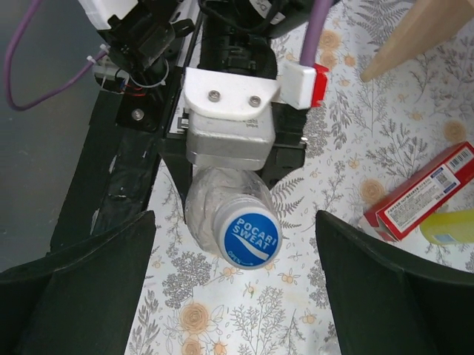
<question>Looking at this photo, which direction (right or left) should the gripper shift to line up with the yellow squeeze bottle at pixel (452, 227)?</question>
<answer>Right</answer>
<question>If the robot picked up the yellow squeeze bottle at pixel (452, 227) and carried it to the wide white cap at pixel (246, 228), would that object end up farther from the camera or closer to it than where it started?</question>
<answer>Closer</answer>
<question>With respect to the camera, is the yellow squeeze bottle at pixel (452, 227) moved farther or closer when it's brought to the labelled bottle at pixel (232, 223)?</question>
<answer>Closer</answer>
